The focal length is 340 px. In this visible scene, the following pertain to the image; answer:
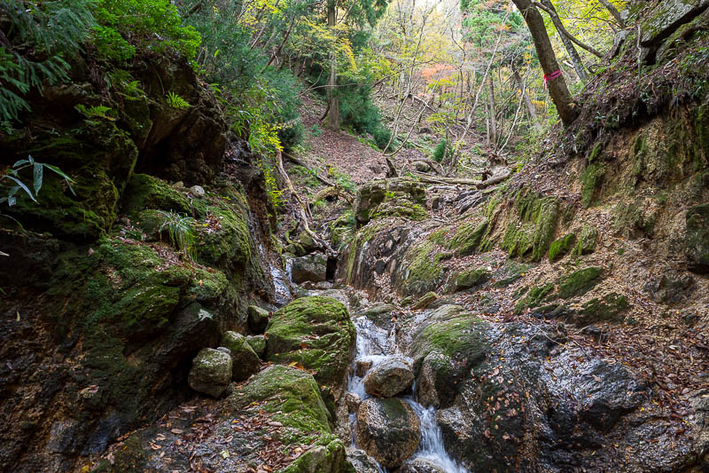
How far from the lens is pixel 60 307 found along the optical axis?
10.3 ft

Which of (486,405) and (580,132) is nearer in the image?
(486,405)

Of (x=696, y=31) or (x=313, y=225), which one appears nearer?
(x=696, y=31)

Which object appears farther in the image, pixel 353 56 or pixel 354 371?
pixel 353 56

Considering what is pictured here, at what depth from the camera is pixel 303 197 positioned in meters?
15.9

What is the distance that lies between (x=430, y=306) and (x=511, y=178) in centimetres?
393

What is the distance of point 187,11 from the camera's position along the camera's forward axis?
27.8 ft

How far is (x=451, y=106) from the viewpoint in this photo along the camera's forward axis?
22547mm

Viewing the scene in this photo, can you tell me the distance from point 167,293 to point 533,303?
5.14 meters

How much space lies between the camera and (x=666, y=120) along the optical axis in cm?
480

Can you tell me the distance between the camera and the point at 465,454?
14.1 feet

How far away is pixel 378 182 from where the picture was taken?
12852mm

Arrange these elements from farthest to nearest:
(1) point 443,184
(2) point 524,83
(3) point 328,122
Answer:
(3) point 328,122, (2) point 524,83, (1) point 443,184

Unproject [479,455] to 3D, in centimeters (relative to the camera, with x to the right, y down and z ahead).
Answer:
(153, 268, 418)

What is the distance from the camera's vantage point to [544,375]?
4.29m

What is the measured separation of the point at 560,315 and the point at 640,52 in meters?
4.47

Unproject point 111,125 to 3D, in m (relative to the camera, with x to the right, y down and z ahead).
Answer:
(-2.78, -1.27, 3.91)

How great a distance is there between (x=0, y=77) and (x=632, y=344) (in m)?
6.75

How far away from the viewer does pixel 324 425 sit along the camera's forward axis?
396 centimetres

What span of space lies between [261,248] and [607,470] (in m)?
7.21

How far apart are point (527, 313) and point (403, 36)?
21006mm

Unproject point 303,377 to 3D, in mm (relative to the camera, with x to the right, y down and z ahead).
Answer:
(-649, 1794, 4352)

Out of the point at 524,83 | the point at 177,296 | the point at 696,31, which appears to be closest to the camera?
the point at 177,296
